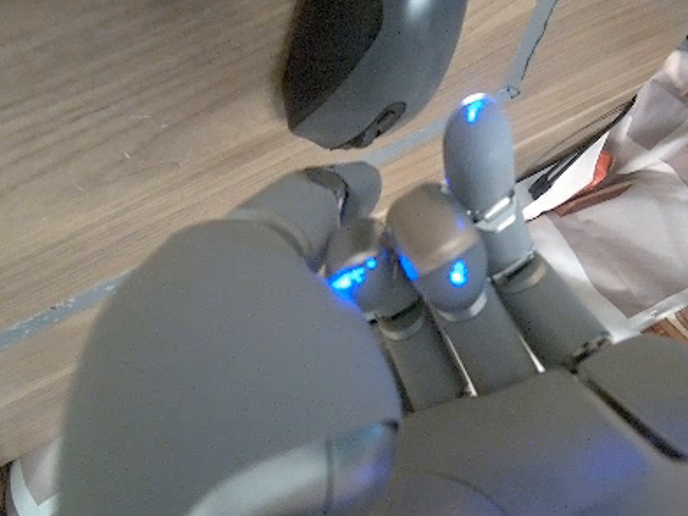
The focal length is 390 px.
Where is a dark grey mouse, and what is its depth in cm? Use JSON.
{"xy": [378, 18], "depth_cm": 13.8}
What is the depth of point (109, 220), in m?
0.204
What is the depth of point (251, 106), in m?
0.183
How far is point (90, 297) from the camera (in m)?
0.258
